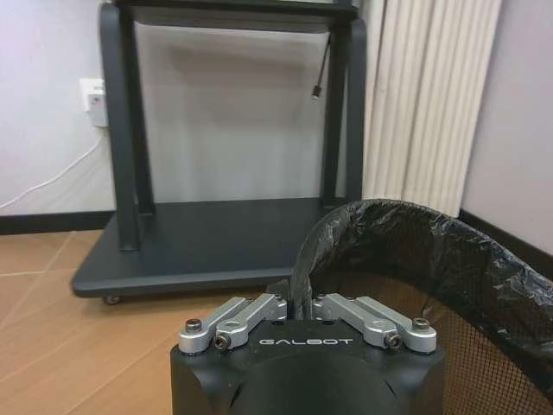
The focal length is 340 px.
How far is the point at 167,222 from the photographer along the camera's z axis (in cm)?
90.1

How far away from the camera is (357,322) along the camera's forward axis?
0.158m

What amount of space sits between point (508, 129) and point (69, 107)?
3.973ft

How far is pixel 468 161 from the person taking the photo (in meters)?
1.094

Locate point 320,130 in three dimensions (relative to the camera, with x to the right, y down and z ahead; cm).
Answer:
(13.5, -26.4, 108.2)

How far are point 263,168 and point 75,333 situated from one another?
2.220ft

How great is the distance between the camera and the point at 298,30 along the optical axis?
34.28 inches

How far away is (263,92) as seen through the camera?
1003mm

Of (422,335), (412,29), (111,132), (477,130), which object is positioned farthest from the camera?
(477,130)

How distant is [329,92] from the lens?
915mm

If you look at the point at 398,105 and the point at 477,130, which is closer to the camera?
the point at 398,105

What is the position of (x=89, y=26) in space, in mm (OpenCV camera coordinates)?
(-474, -471, 849)

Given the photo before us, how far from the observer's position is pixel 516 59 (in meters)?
0.907

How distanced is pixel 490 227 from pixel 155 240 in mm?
962

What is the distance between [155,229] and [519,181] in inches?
38.83

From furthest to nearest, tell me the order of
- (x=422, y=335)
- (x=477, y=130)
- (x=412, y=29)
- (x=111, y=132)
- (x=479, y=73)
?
(x=477, y=130), (x=479, y=73), (x=412, y=29), (x=111, y=132), (x=422, y=335)

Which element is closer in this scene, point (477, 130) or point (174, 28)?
point (174, 28)

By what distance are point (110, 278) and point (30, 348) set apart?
0.555 feet

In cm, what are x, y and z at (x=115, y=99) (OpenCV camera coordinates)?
(-32.9, -23.0, 68.7)

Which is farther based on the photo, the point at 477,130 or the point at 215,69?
the point at 477,130

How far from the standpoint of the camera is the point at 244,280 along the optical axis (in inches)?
26.98

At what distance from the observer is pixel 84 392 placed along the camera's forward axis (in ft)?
1.706

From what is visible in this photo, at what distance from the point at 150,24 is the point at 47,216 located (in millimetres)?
623
